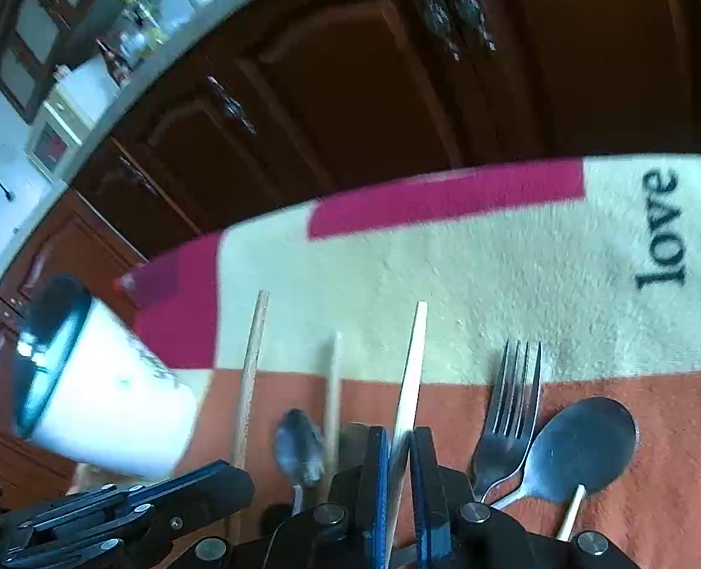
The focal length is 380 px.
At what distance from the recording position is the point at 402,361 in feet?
0.63

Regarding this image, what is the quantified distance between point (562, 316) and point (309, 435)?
0.14 meters

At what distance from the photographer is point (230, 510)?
13.0 cm

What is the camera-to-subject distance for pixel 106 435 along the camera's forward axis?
19.6cm

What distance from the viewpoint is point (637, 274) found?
0.13 meters

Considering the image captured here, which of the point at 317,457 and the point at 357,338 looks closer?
the point at 317,457

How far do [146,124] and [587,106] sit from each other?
2.808ft

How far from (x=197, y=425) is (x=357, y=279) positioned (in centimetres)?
16.6

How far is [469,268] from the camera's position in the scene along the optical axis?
18.0cm

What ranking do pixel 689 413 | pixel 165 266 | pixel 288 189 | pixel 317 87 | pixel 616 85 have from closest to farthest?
pixel 689 413, pixel 165 266, pixel 616 85, pixel 317 87, pixel 288 189

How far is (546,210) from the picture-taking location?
0.520 ft

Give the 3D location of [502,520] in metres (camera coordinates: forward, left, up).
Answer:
(0.066, -0.033, -0.051)

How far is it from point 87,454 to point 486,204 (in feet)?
0.95

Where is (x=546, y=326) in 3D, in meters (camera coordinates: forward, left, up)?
(0.155, -0.089, -0.017)

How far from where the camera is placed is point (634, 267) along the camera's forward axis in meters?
0.13

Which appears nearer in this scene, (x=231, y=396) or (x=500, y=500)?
(x=500, y=500)

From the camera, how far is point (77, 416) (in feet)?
0.58

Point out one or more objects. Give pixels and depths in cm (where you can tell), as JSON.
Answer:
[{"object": "spoons", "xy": [578, 451], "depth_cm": 12.1}, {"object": "cabinets", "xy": [510, 61], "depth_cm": 43.4}, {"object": "patchwork blanket", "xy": [510, 288], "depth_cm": 16.7}, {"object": "pale flat chopstick", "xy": [412, 374]}]
